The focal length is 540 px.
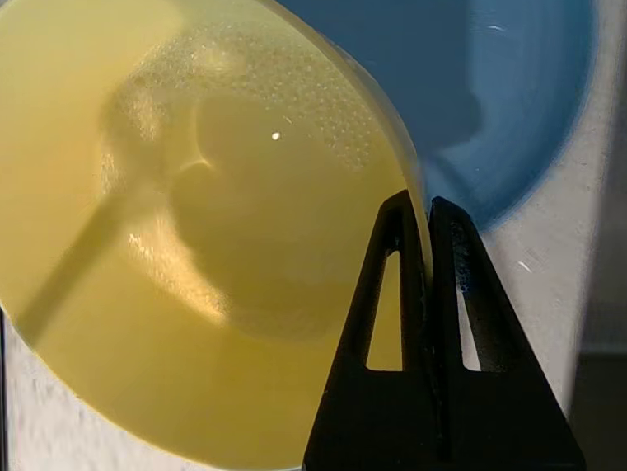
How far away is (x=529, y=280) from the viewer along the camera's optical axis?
0.276 meters

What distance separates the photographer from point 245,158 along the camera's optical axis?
169 millimetres

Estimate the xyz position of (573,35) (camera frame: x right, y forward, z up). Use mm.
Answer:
(123, 242, 95)

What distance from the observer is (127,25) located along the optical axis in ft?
0.473

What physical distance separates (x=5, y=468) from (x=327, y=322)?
200 mm

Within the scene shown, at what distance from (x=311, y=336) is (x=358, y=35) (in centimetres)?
14.7

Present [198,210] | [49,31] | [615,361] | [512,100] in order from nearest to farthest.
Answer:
[49,31]
[198,210]
[512,100]
[615,361]

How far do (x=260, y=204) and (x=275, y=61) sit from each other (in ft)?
0.147

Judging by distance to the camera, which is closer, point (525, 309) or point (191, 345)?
point (191, 345)

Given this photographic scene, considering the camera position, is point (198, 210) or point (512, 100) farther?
point (512, 100)

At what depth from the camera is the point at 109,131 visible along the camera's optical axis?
0.171m

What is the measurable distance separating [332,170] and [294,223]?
0.022m

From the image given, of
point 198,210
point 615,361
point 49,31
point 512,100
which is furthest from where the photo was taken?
point 615,361

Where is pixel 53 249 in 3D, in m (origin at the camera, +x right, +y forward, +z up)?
(-0.080, 0.174, -0.004)

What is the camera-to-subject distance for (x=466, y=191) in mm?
252

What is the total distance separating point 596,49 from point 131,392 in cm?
26.4

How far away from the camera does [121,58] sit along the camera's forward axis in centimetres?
15.5

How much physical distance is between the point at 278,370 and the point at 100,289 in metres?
0.064

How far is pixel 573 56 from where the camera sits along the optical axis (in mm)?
243

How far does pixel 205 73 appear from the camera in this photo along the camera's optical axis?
15.9 cm

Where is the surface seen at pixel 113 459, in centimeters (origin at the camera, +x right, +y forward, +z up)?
(-9.8, 27.4, -11.1)

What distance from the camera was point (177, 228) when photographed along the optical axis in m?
0.182

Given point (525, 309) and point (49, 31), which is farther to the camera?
point (525, 309)
